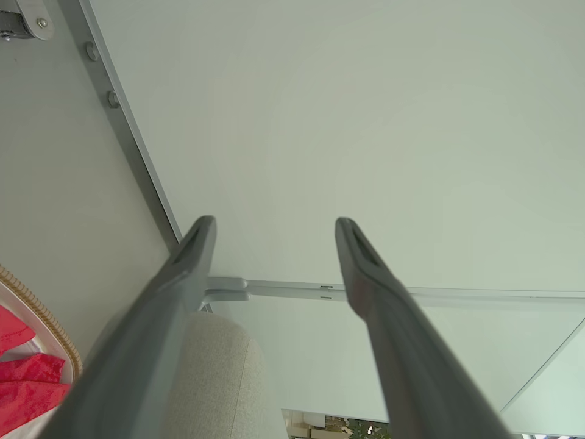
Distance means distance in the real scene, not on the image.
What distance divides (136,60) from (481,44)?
1.952ft

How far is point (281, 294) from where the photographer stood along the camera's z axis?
2.951 ft

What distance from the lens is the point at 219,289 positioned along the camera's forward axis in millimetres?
921

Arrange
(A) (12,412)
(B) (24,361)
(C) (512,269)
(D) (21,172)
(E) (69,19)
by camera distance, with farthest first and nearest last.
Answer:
(C) (512,269)
(E) (69,19)
(D) (21,172)
(B) (24,361)
(A) (12,412)

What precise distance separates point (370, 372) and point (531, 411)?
0.744 meters

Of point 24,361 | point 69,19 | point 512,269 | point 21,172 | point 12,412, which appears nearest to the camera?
point 12,412

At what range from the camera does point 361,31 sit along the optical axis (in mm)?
472

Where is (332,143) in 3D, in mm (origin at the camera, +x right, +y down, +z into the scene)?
(80, -153, 598)

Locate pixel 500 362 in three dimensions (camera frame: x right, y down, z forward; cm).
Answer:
(70.3, 48.4, 104.4)

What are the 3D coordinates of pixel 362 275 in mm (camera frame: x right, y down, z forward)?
(18, 15, 80)

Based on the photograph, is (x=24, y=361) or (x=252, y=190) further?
(x=252, y=190)

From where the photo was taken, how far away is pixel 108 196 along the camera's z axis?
624 mm

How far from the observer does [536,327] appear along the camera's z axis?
911mm

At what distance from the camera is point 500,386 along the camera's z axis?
1143 millimetres

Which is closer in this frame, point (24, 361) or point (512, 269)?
point (24, 361)

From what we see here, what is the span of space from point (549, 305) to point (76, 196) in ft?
3.966

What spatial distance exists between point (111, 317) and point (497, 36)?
2.937ft

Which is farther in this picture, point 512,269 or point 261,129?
point 512,269

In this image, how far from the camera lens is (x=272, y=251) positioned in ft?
2.626

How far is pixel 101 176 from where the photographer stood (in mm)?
602

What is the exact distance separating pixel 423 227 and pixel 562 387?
1.028 metres

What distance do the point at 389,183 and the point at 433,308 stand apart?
1.522 feet

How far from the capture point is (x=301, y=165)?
0.634 m
